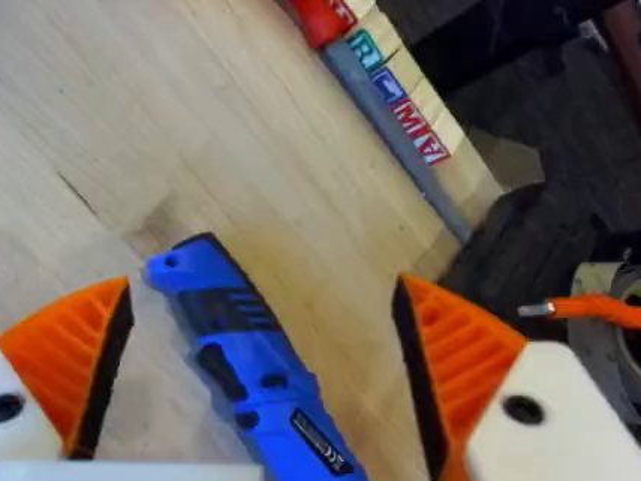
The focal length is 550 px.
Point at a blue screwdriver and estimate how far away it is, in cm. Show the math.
Location: (249, 381)
Edge pixels: (232, 419), (306, 370)
Apparent span = sqrt((306 - 232)^2 + (419 - 370)^2) = 89 px
Physical span ≈ 4.8 cm
Depth = focal length * physical span / apparent span = 550 * 4.8 / 89 = 29.7 cm
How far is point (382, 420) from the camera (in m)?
0.378
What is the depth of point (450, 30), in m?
1.308
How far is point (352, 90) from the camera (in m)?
0.418
